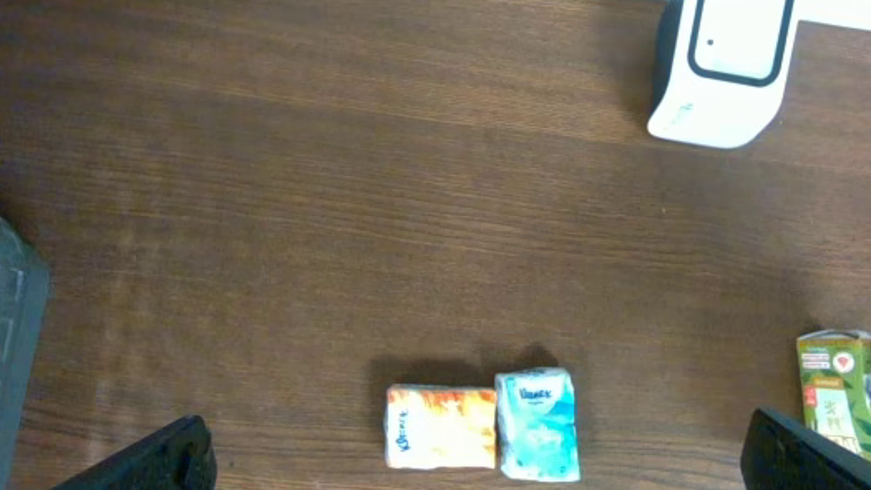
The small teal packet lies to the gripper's right.
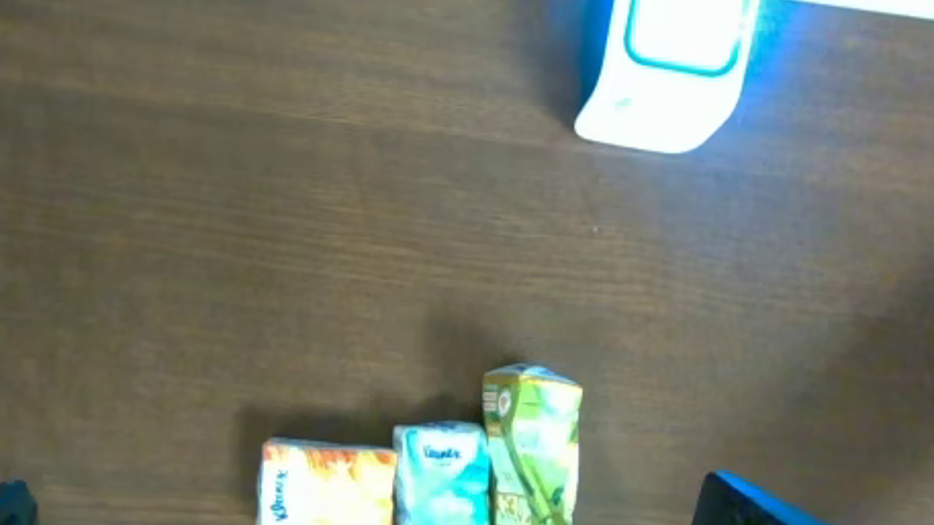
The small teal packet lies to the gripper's right.
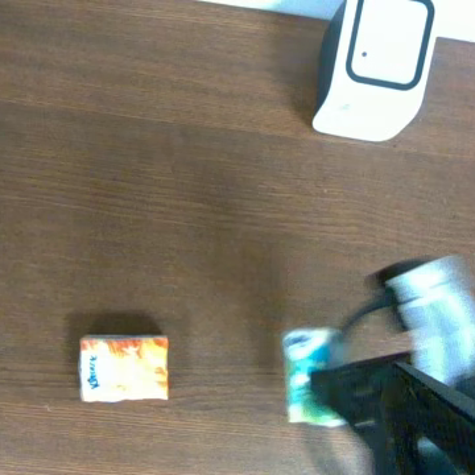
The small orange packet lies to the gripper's left.
